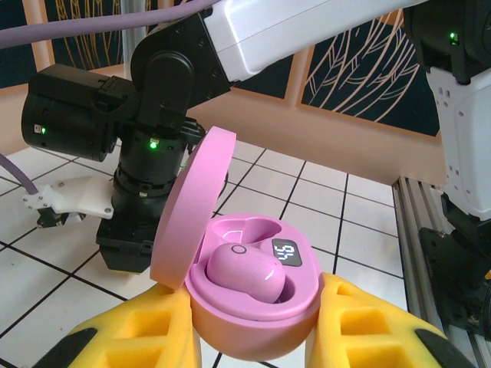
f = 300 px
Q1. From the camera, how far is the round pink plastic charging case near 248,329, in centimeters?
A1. 7.3cm

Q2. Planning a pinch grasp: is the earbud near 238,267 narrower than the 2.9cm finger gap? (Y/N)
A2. Y

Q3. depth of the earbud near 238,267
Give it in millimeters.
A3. 81mm

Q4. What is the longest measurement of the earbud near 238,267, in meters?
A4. 0.022m

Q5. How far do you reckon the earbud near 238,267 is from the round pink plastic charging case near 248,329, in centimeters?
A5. 1.5cm

